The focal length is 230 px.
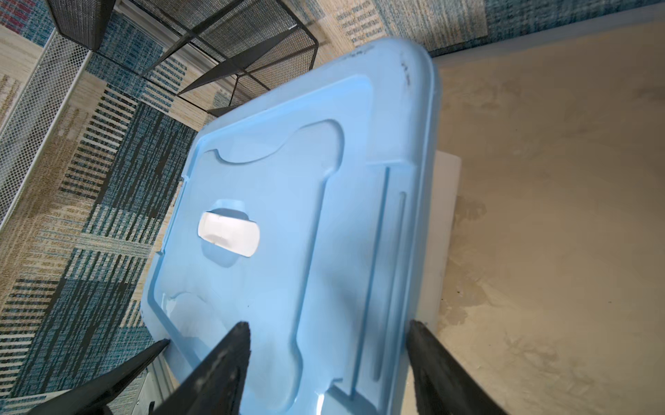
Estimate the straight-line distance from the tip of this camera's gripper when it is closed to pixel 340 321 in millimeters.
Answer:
21

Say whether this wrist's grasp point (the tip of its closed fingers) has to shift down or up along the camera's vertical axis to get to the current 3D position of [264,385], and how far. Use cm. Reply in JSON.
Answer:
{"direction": "down", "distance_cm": 4.7}

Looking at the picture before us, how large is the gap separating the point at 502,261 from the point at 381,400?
0.20m

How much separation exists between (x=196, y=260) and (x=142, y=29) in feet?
2.06

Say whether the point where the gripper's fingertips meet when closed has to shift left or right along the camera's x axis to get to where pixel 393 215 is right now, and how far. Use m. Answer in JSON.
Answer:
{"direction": "right", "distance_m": 0.030}

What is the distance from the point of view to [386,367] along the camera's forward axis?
95 millimetres

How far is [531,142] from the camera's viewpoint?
0.776ft

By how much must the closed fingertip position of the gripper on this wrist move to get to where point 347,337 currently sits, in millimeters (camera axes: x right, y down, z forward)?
(10, 7, 15)

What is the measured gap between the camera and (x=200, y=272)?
22.0 cm

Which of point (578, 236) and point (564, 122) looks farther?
point (564, 122)

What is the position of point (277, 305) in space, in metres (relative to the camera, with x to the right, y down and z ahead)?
(-0.031, 0.057, 0.142)

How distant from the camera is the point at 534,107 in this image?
0.24 metres

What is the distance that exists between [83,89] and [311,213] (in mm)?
680

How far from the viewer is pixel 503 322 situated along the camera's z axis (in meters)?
0.21

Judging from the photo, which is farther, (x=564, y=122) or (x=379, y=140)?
(x=564, y=122)

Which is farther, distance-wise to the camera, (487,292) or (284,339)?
(487,292)

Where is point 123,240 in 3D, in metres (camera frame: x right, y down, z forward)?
(-0.523, 0.086, 0.596)

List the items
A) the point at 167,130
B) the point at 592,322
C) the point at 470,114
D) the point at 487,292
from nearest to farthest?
the point at 592,322 → the point at 487,292 → the point at 470,114 → the point at 167,130

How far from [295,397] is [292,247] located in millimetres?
73

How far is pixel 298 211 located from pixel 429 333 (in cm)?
9.7

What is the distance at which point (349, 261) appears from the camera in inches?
4.61

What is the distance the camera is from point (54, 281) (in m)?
0.53

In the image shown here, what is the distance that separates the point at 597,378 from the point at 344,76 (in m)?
0.27

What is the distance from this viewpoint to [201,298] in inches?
8.16

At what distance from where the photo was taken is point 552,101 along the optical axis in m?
0.23

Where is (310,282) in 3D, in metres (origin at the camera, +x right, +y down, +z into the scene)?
(-0.011, 0.041, 0.131)

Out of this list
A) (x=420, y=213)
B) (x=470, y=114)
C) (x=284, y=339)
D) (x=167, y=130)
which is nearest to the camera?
(x=420, y=213)
